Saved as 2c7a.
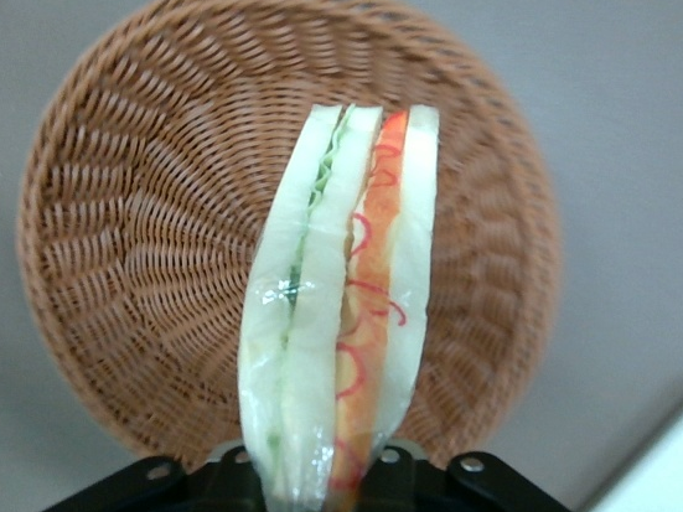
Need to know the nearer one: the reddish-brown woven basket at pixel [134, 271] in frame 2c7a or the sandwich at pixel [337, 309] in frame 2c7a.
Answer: The sandwich
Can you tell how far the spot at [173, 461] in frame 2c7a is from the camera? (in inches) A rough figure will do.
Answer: 5 inches
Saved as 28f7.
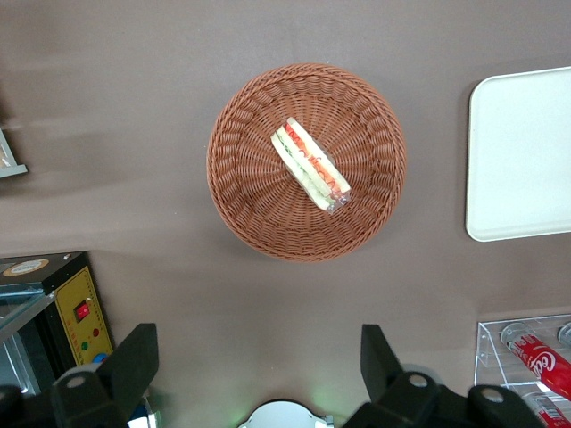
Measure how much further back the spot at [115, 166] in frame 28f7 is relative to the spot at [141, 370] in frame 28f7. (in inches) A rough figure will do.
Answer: 17 inches
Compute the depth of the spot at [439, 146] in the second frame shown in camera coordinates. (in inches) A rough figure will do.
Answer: 22 inches
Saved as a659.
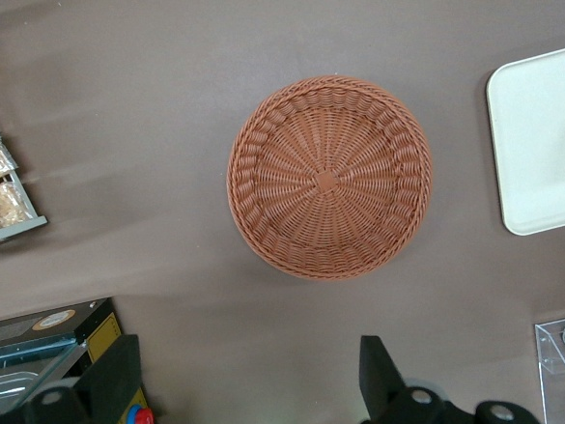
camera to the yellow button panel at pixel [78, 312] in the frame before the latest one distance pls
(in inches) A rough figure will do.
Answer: 22 inches
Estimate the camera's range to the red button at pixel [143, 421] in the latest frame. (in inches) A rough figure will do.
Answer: 24 inches
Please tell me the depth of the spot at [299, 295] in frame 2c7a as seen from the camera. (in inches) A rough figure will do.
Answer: 5 inches
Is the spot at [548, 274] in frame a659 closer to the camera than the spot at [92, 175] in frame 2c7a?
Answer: No
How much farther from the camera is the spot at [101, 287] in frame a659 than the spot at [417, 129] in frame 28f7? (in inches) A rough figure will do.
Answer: 3 inches
